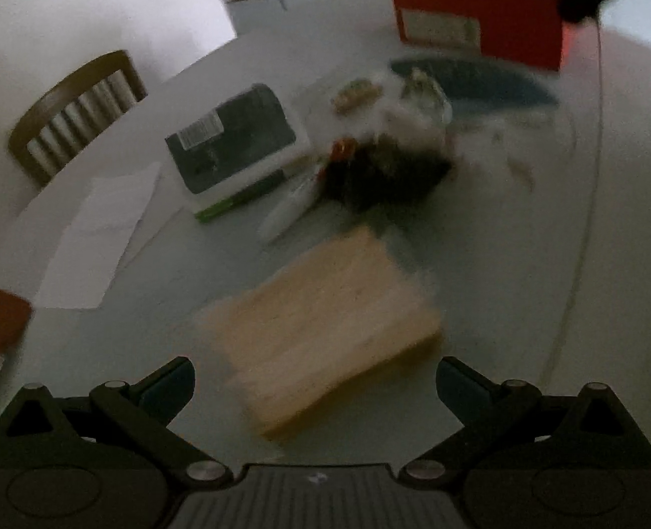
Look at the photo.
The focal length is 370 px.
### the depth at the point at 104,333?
Around 23.2 cm.

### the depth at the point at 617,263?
Around 17.5 cm.

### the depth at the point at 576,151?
Around 23.4 cm.

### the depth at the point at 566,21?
Around 25.3 cm.

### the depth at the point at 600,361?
Around 14.8 cm.

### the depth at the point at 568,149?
Around 23.7 cm.

